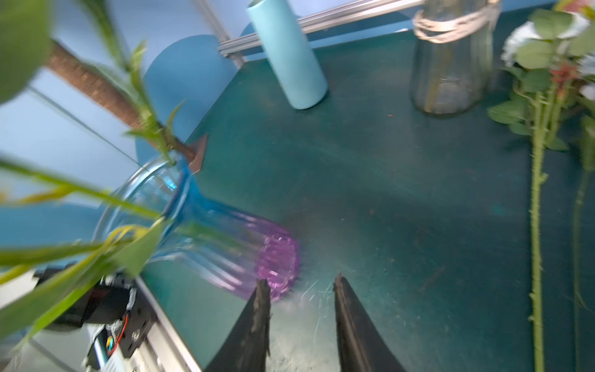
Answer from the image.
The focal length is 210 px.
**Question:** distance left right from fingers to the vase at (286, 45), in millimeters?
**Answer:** Left by 25 millimeters.

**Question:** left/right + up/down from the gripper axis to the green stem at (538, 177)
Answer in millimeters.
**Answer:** Right by 282 millimeters, then down by 23 millimeters.

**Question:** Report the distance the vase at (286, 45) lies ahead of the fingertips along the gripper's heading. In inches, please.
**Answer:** Around 15.4 inches.

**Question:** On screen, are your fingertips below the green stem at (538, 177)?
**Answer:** Yes.

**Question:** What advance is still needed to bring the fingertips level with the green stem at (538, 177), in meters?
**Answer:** Around 0.158 meters.

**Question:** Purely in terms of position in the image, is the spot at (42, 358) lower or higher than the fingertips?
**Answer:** Lower.

